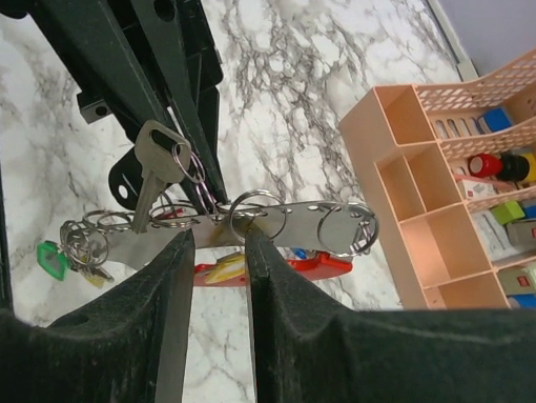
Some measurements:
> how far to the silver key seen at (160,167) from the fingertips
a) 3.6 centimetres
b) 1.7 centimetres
a
